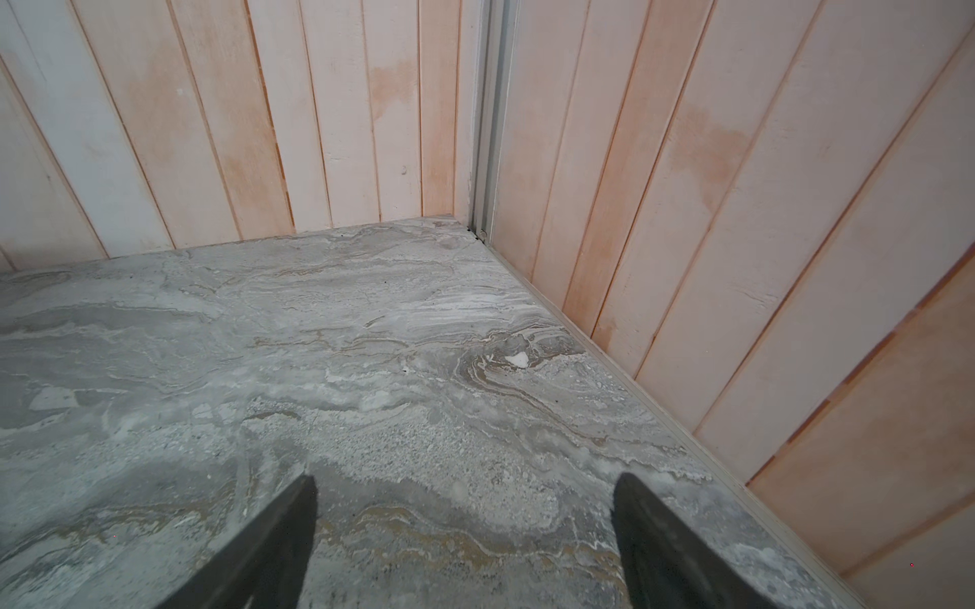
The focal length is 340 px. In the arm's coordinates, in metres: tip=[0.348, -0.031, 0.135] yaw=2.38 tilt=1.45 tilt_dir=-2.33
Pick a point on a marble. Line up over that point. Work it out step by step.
Marble: at (357, 356)
Where the gripper would land: below the picture
Error right in the picture ≈ -0.088 m
Error up in the picture ≈ 0.173 m
Picture right, in the arm's axes = (cos(yaw), sin(yaw)) = (cos(2.38), sin(2.38)) = (-0.724, 0.690)
Picture up, in the arm's axes = (-sin(yaw), cos(yaw)) = (-0.690, -0.724)
Move = error right × picture right + error up × picture up = -0.088 × (-0.724, 0.690) + 0.173 × (-0.690, -0.724) = (-0.056, -0.186) m
Target = tip + move = (0.348, -0.031) + (-0.056, -0.186) = (0.292, -0.217) m
Length of the move = √((-0.056)² + (-0.186)²) = 0.194 m
Already lined up (within 0.02 m)? 0.194 ≥ 0.02, so no
